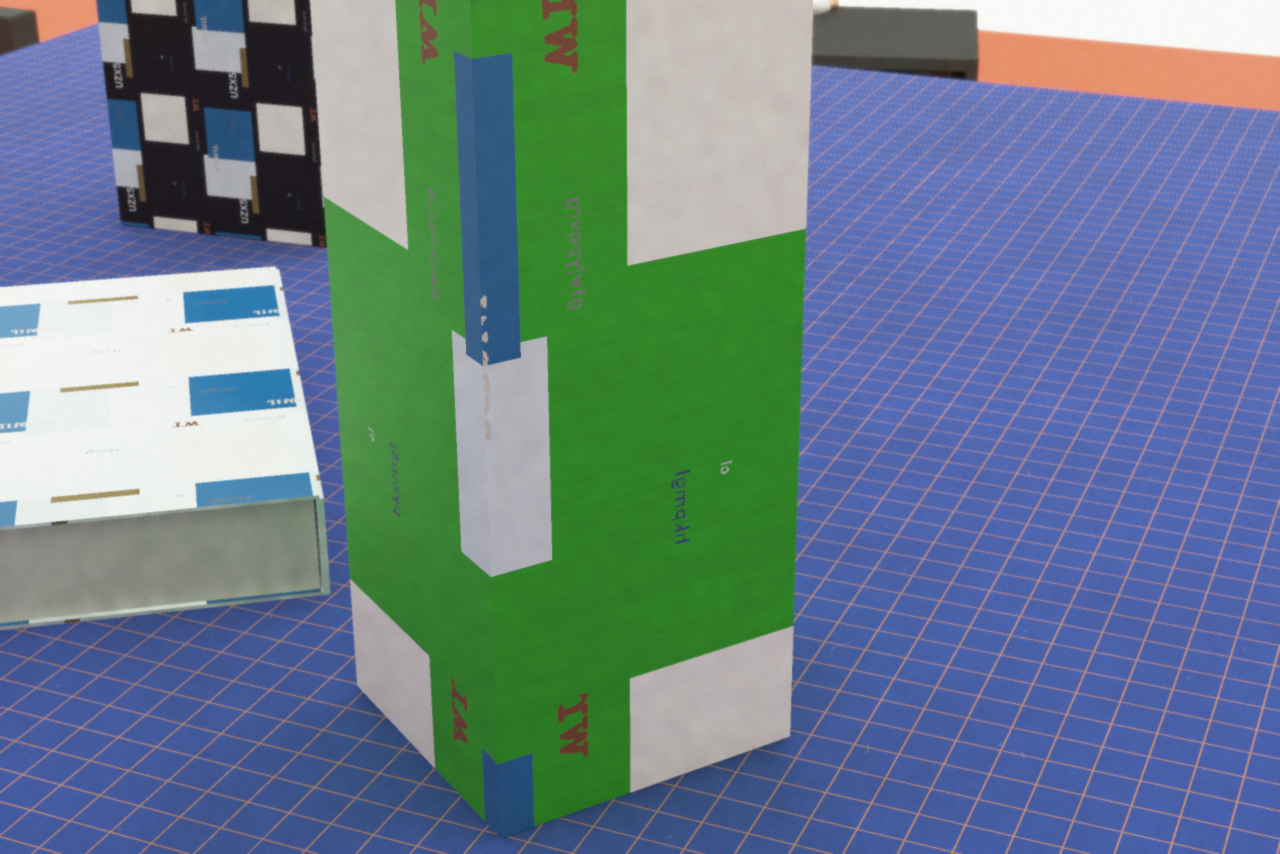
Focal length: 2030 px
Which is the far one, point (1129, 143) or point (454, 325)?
point (1129, 143)
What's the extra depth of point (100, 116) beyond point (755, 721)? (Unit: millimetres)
roughly 508 mm
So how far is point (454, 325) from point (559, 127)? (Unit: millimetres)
roughly 45 mm
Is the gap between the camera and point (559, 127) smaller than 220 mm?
no
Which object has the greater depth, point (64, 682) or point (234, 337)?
point (234, 337)
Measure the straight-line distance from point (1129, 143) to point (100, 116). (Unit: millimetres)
roughly 484 mm
